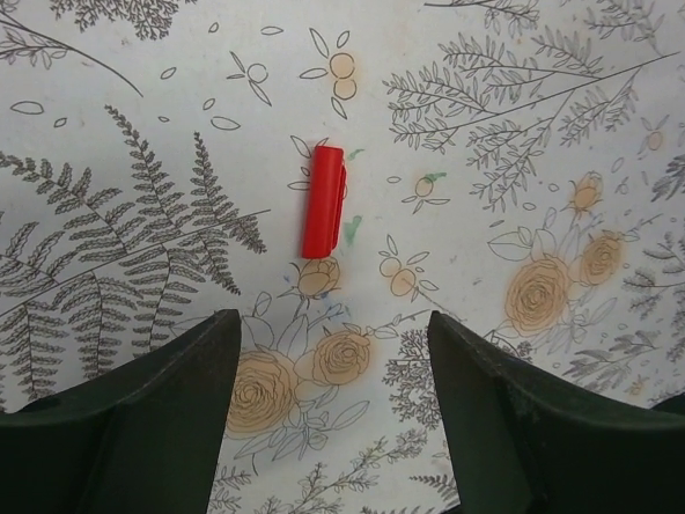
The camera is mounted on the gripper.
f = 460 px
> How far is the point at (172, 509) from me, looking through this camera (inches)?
It's about 3.5 in away.
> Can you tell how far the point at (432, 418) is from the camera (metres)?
Maybe 0.225 m.
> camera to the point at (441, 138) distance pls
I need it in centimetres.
I'd say 18.9 cm.
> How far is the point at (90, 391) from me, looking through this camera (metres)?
Close to 0.081 m.
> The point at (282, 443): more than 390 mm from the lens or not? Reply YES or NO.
NO
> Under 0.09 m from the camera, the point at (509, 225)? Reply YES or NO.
NO
